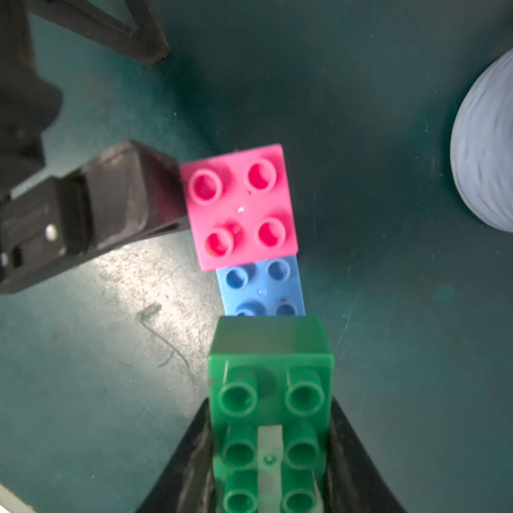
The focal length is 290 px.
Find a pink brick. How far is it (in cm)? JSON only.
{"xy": [236, 187], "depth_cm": 9.2}
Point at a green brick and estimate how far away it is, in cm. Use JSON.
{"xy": [270, 362], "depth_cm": 6.8}
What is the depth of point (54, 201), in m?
0.07
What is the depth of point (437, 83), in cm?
17.6
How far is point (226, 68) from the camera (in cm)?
17.5
